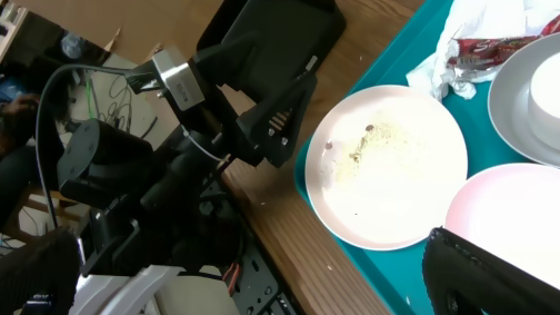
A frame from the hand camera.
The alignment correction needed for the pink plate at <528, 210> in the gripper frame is 24cm right and 14cm down.
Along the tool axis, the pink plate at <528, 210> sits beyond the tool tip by 18cm.
